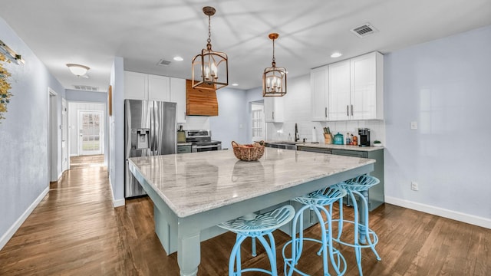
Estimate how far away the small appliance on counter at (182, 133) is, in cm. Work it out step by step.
Opposite edges: (181, 124), (181, 142)
Actual size ~ 40.9 cm
Size in pixels = 142 - 124 = 18 px
Focal length ~ 220 px
Distance = focal length * actual size / size in pixels = 220 * 40.9 / 18 = 499.9 cm
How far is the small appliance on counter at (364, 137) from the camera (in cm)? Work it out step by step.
Opposite edges: (364, 127), (364, 146)
Actual size ~ 30.7 cm
Size in pixels = 146 - 127 = 19 px
Distance = focal length * actual size / size in pixels = 220 * 30.7 / 19 = 355.5 cm
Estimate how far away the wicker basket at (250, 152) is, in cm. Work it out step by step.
Opposite edges: (232, 150), (264, 151)
Actual size ~ 29.5 cm
Size in pixels = sqrt((264 - 232)**2 + (151 - 150)**2) = 32 px
Distance = focal length * actual size / size in pixels = 220 * 29.5 / 32 = 202.8 cm
